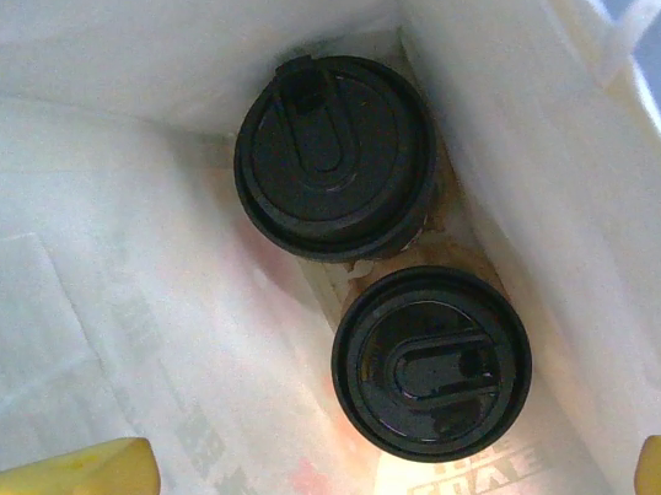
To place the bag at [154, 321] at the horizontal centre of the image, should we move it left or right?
right
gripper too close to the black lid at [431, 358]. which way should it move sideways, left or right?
left
